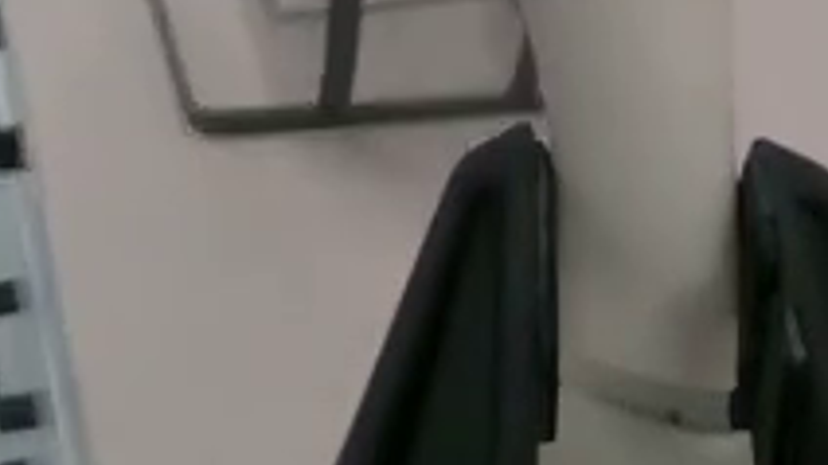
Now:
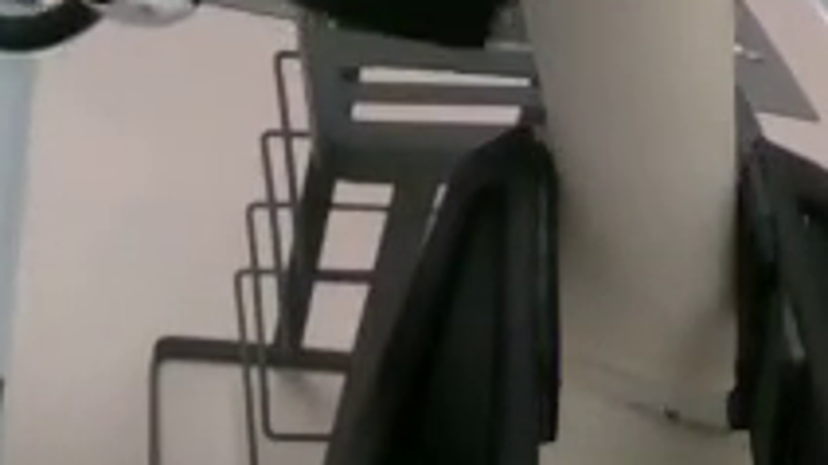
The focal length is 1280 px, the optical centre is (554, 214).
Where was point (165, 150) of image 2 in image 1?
out of view
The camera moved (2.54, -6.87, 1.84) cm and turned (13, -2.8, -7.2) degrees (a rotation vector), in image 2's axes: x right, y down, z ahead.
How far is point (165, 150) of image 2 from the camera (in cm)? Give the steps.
Same point in image 1: out of view, so can't triangulate
Depth: about 55.5 cm
